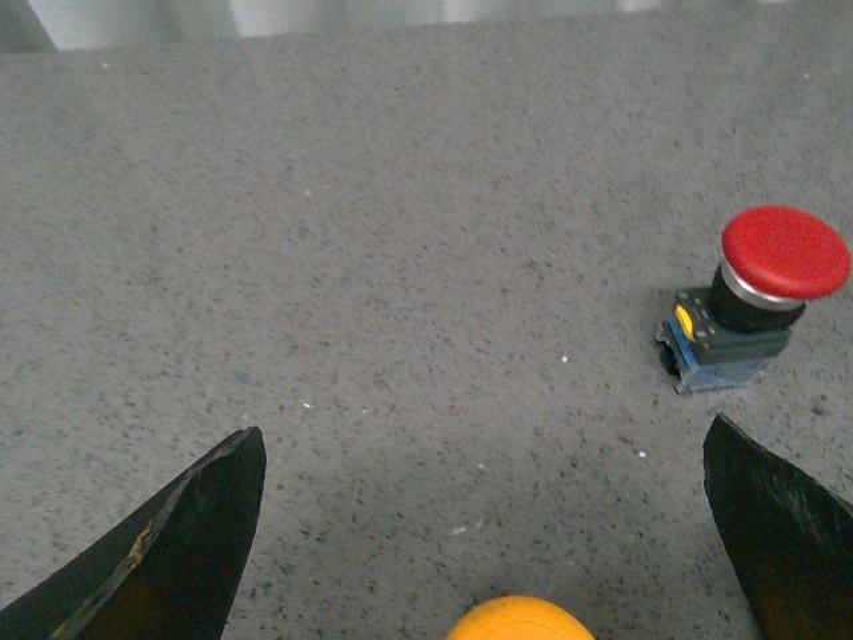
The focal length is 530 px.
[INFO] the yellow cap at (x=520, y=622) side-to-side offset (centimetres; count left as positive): -1.0
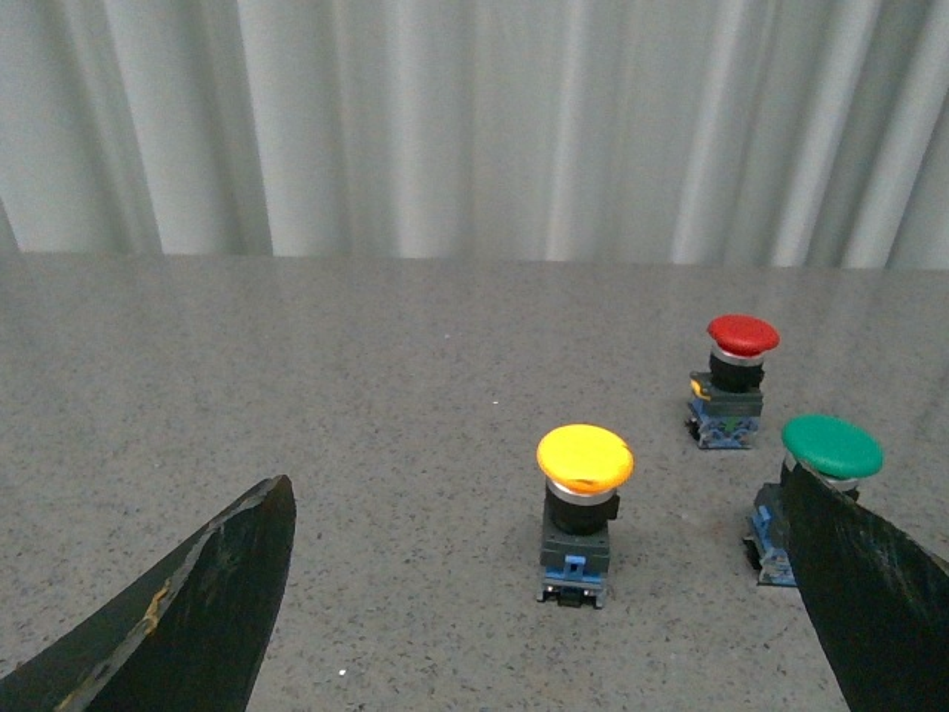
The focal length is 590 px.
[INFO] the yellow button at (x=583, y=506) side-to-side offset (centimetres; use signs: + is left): -3.4
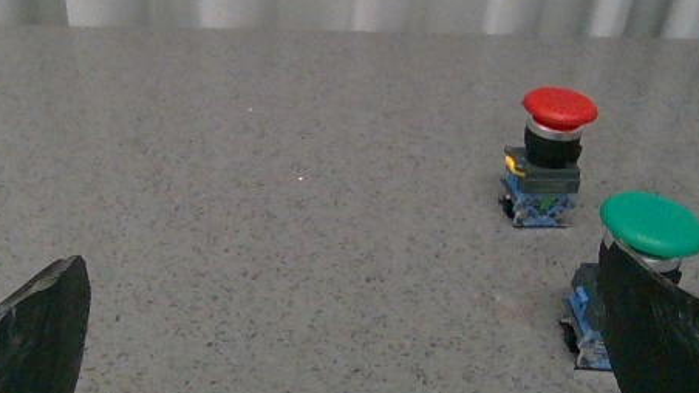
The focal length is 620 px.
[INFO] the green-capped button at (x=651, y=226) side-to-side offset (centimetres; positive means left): -14.0
